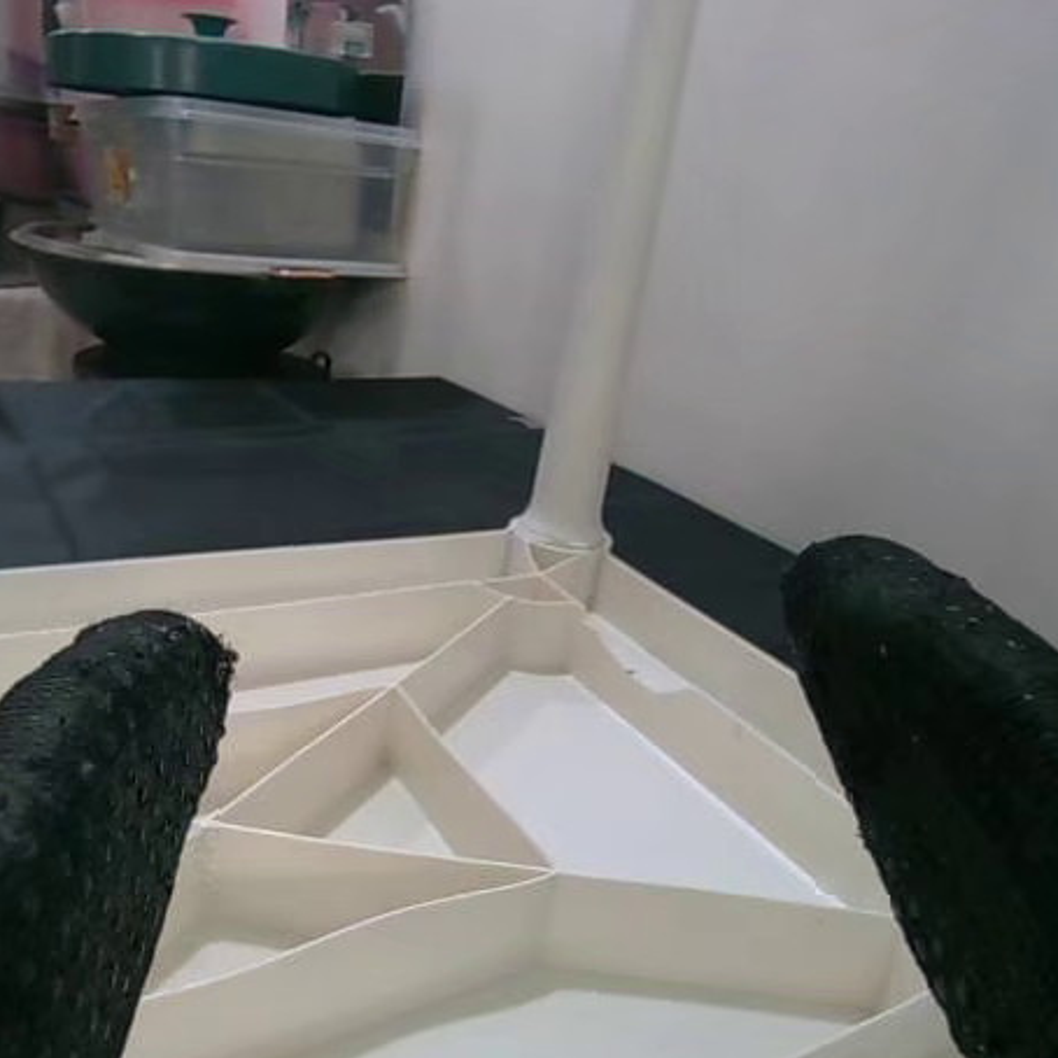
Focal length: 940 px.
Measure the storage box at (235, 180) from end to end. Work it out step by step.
Actual span ~ 34.5 cm
Edge pixels: (85, 159), (405, 204)
Span in pixels = sqrt((405 - 85)**2 + (204 - 159)**2) = 323 px
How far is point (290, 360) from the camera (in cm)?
104.8
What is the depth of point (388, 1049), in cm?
23.5
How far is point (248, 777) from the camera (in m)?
0.32
